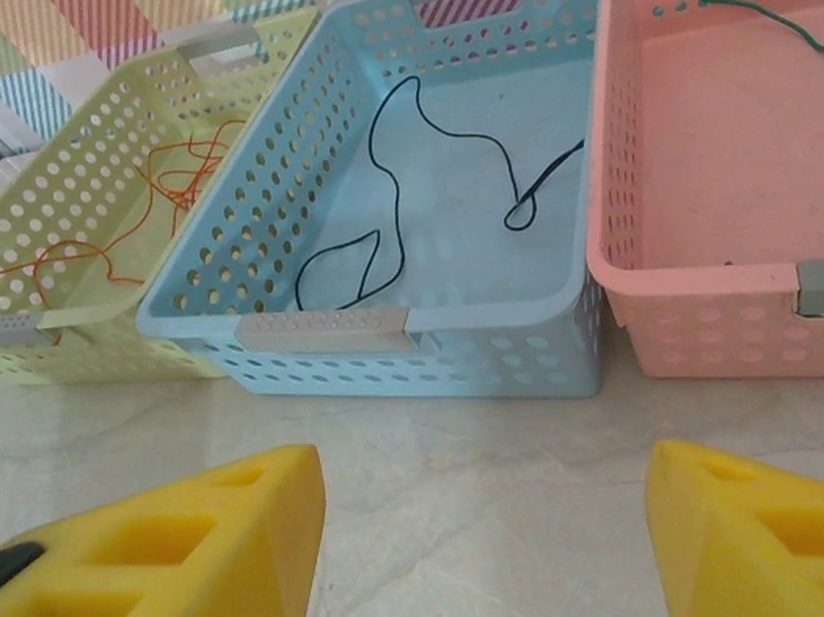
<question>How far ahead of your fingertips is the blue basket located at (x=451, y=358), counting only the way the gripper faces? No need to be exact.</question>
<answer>Looks like 6 inches.</answer>
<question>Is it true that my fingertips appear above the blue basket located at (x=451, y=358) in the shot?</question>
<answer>No.</answer>
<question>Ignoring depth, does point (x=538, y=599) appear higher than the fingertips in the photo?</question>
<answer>No.</answer>
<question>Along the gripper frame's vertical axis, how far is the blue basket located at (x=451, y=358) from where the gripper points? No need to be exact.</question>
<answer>The gripper should go 3 inches down.</answer>
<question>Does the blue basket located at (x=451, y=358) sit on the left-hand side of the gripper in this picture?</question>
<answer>yes</answer>
